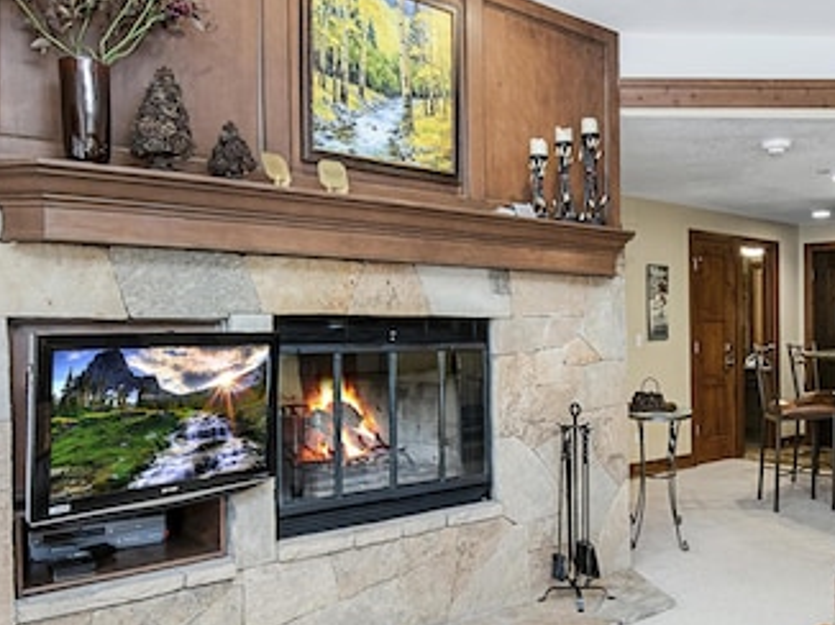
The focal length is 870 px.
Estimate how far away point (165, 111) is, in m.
2.75
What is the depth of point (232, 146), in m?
2.92
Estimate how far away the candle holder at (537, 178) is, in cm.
401.6
